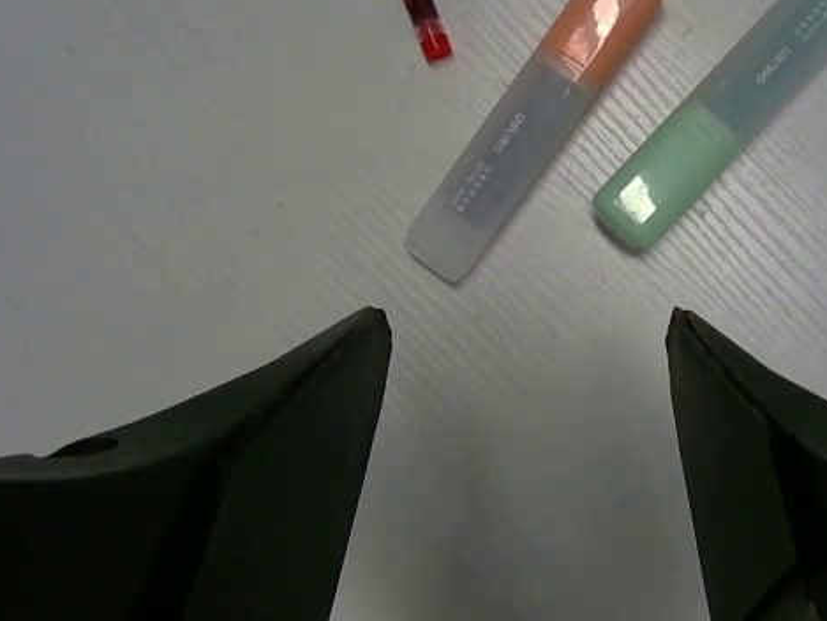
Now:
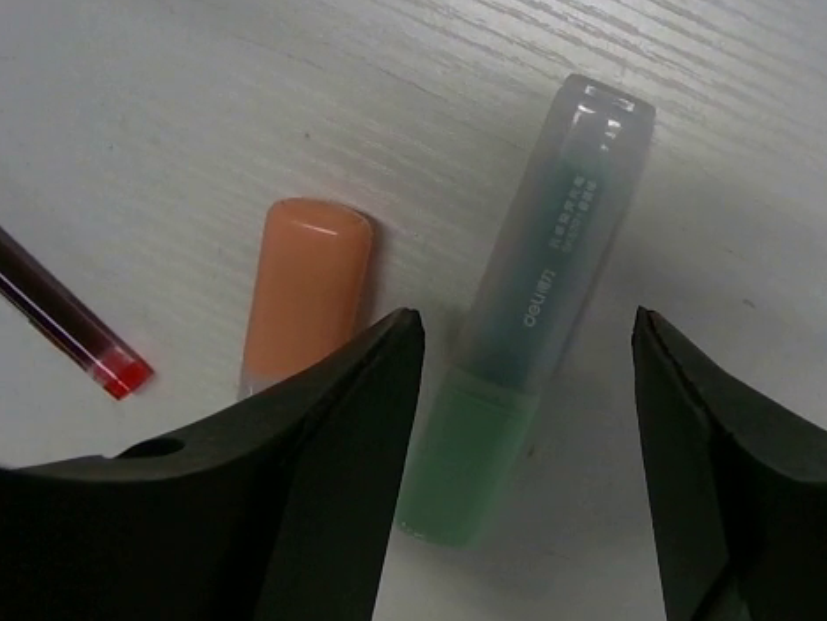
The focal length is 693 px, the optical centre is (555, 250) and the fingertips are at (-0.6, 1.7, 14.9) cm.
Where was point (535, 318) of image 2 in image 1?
[765, 78]
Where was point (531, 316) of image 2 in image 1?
[763, 76]
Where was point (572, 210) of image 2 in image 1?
[817, 14]
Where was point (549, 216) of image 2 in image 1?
[799, 14]
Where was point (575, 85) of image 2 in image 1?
out of view
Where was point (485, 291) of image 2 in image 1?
[736, 52]
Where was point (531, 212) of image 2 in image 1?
[788, 8]
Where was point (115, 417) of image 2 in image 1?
[407, 80]
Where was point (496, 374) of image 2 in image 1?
[723, 110]
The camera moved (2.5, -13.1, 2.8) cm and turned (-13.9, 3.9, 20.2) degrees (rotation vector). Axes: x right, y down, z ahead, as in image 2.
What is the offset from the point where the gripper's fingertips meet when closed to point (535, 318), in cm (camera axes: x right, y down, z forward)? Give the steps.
In image 1: (765, 78)
Lens distortion: small
Corrected for the turn = (765, 78) rotated by (13.9, -3.9, -20.2) degrees = (625, -171)
Disparity in y = -171 − 318 = -489 px
Pixels from centre = -171 − 250 = -421 px
Depth = (focal length × move down − pixels from centre × move ahead) ÷ disparity = (693 × (-13.1) − (-421) × 2.8) ÷ (-489) = (-9078.3 − (-1178.8)) ÷ (-489) = -7899.5 ÷ (-489) = 16.2 cm
Right of the camera = (x − centre x) × depth ÷ focal length = (535 − 555) × 16.2 ÷ 693 = -0.5 cm
Down from the camera = (y − centre y) × depth ÷ focal length = (318 − 250) × 16.2 ÷ 693 = 1.6 cm
From the fingertips = (right, down, depth) − fingertips = (-0.5, 1.6, 16.2) − (-0.6, 1.7, 14.9) = (0.1, -0.1, 1.3) cm
Between the fingers? maybe
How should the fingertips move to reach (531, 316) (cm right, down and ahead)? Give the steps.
In image 1: (763, 76)
Lens distortion: small
Corrected for the turn = (763, 76) rotated by (13.9, -3.9, -20.2) degrees = (623, -172)
Disparity in y = -172 − 316 = -488 px
Pixels from centre = -172 − 250 = -422 px
Depth = (focal length × move down − pixels from centre × move ahead) ÷ disparity = (693 × (-13.1) − (-422) × 2.8) ÷ (-488) = (-9078.3 − (-1181.6)) ÷ (-488) = -7896.7 ÷ (-488) = 16.2 cm
Right of the camera = (x − centre x) × depth ÷ focal length = (531 − 555) × 16.2 ÷ 693 = -0.6 cm
Down from the camera = (y − centre y) × depth ÷ focal length = (316 − 250) × 16.2 ÷ 693 = 1.5 cm
From the fingertips = (right, down, depth) − fingertips = (-0.6, 1.5, 16.2) − (-0.6, 1.7, 14.9) = (0.0, -0.2, 1.3) cm
Between the fingers? maybe
